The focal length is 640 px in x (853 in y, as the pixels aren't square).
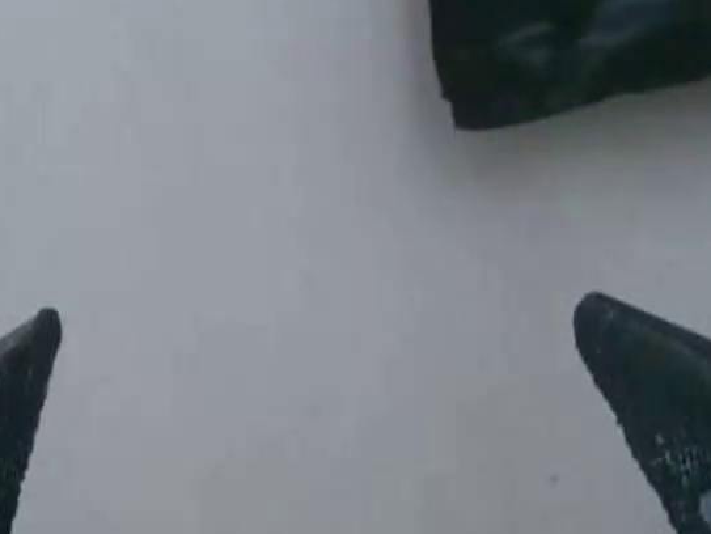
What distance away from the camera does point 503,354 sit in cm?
52.0

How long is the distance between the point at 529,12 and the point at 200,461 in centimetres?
35.2

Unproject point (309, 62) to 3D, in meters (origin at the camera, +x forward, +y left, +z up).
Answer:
(0.434, 0.032, 0.104)

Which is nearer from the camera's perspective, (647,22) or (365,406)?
(647,22)

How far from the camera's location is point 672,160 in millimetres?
491

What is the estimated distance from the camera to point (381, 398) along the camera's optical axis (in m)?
0.52

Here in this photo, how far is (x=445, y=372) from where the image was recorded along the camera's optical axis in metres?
0.52

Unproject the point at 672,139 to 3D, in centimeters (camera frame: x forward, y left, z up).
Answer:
(48.7, -22.2, 6.8)

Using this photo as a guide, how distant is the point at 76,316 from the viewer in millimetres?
469

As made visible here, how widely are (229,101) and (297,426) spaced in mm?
205

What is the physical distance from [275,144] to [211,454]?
8.05 inches

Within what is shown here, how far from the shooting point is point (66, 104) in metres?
0.42

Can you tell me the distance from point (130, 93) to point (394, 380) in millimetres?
259

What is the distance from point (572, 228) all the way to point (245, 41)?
0.26 meters

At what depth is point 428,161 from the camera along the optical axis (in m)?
0.47

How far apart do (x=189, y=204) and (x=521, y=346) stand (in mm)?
269

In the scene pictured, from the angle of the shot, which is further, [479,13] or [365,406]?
[365,406]

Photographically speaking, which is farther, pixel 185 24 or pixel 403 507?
pixel 403 507

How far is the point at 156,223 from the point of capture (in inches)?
17.88

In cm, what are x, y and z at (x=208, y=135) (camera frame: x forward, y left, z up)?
(44.0, 10.4, 6.9)

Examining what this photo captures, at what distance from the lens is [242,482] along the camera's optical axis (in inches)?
20.81
